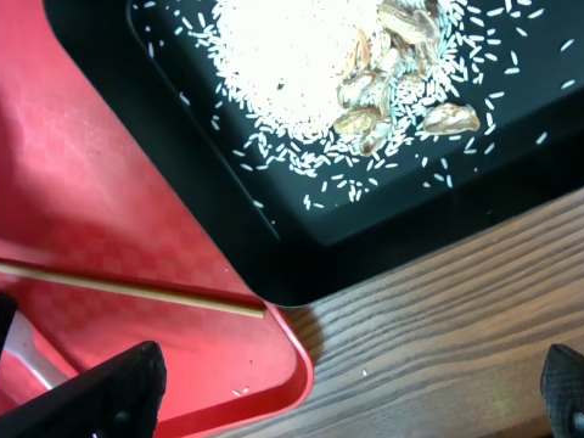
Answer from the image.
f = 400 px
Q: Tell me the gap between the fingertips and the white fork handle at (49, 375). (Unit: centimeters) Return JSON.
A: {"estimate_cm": 35.2}
